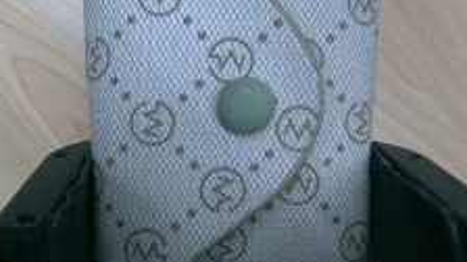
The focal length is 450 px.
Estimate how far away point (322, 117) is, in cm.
7.7
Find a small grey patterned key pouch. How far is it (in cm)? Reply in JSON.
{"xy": [234, 102], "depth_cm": 7.5}
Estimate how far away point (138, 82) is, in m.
0.076
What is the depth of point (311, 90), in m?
0.076
